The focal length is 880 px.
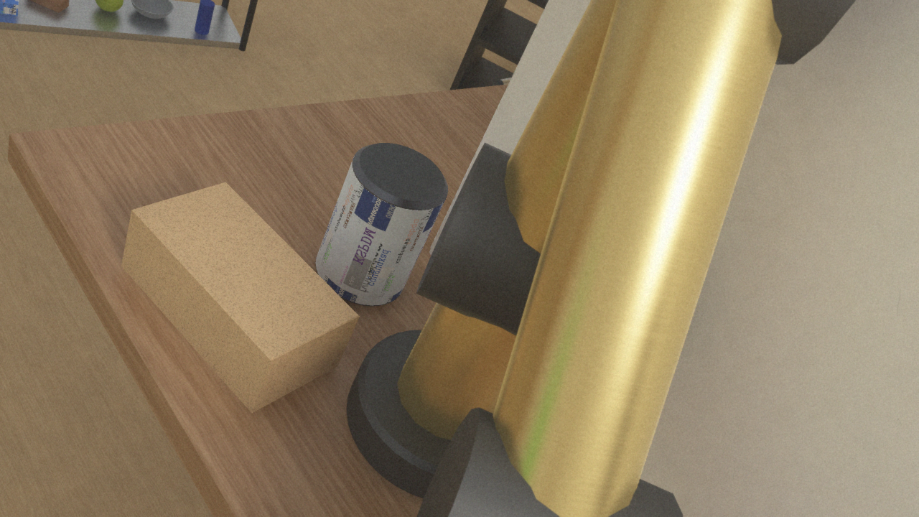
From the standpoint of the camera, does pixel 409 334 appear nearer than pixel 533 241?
No

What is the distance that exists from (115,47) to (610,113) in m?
1.834

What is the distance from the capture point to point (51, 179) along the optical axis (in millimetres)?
659

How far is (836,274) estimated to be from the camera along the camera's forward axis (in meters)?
0.432

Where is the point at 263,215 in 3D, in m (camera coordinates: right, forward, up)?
(-0.160, 0.719, 0.036)

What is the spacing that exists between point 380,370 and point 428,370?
56 mm

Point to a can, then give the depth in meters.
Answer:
(380, 223), 0.627 meters

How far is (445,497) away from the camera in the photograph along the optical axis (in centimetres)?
40.3

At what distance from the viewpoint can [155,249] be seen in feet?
1.922

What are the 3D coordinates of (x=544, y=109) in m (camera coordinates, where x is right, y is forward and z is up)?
(0.043, 0.445, 0.076)

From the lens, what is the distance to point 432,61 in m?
2.468

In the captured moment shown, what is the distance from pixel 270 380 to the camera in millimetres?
560

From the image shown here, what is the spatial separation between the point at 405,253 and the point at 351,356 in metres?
0.085

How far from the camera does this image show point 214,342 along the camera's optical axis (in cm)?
57.5

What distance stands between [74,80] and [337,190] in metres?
1.290

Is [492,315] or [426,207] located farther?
[426,207]

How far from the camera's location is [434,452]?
561 mm
